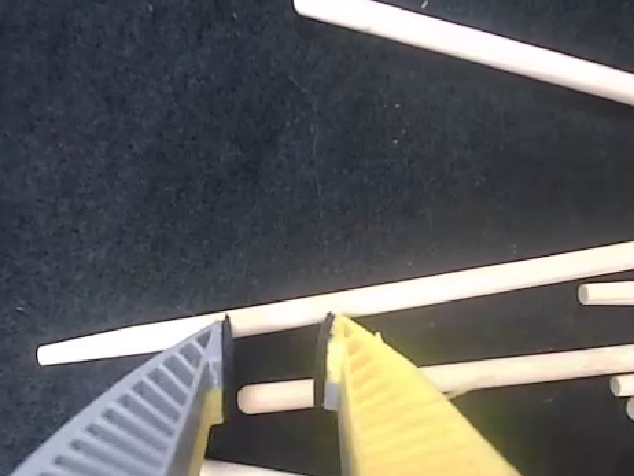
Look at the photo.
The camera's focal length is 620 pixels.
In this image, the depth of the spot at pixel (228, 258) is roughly 0.131 meters.
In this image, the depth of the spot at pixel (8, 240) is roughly 0.128 meters.
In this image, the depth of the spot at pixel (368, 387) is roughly 0.105 meters.
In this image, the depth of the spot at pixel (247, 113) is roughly 0.131 meters.
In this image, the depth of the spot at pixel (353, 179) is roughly 0.133 meters.
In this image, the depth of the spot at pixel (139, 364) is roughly 0.130 meters.
